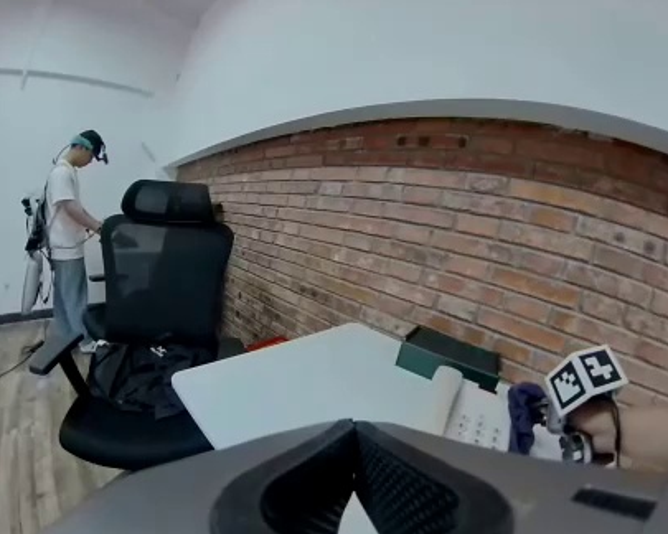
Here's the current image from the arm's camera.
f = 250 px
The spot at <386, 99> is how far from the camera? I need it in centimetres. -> 63.9
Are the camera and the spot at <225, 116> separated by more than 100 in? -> no
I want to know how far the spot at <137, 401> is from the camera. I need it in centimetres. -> 61.7
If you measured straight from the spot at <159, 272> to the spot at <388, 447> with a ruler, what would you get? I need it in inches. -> 42.1
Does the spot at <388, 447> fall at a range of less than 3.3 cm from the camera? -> no
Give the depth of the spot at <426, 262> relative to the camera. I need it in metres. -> 0.711
